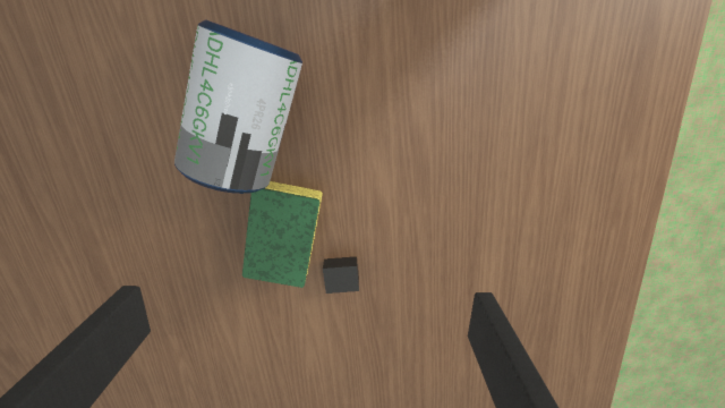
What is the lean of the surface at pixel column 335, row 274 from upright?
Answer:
90 degrees
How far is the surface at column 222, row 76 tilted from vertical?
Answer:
84 degrees
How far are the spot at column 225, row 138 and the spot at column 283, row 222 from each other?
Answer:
3.9 in
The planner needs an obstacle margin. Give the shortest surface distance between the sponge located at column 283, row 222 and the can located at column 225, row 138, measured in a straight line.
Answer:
0.2 in
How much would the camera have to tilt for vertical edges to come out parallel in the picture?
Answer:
69 degrees
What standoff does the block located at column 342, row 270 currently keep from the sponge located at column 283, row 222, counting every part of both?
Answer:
0.6 in
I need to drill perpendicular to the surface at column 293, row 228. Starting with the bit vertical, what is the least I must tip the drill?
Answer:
0 degrees
